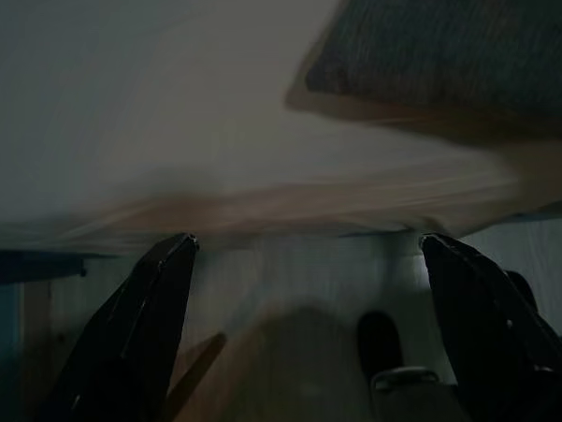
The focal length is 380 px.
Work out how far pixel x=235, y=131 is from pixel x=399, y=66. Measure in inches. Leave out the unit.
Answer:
4.7
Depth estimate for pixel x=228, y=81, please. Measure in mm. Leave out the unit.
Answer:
264
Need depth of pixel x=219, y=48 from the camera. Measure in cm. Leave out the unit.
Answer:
26.7
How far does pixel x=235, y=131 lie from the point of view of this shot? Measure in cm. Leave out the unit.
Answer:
26.2
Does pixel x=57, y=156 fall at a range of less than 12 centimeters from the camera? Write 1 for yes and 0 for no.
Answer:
0
